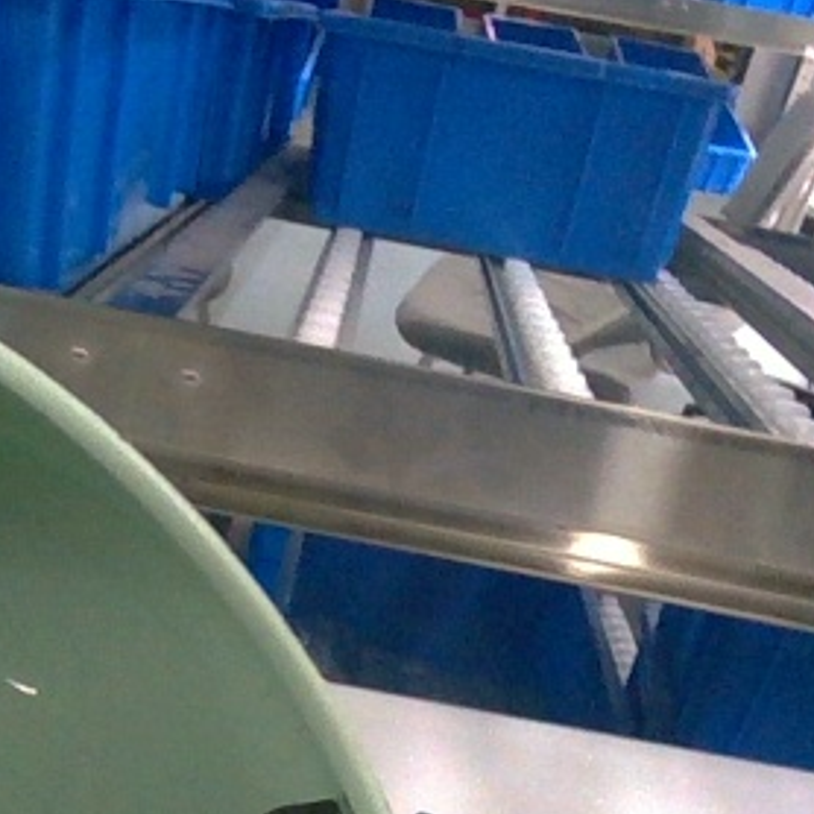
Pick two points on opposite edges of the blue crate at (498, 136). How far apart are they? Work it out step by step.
Actual span ≈ 32.1 cm
Edges: (318, 102), (692, 174)
Apparent span = √((692 − 318)² + (174 − 102)²) = 381 px
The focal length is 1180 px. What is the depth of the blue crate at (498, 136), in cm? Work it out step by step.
Depth = focal length × actual span / apparent span = 1180 × 32.1 / 381 = 99.4 cm
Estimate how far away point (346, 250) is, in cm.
95.9
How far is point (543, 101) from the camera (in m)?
0.974
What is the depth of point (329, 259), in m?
0.912
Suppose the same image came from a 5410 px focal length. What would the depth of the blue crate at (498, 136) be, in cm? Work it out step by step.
Depth = focal length × actual span / apparent span = 5410 × 32.1 / 381 = 455.8 cm
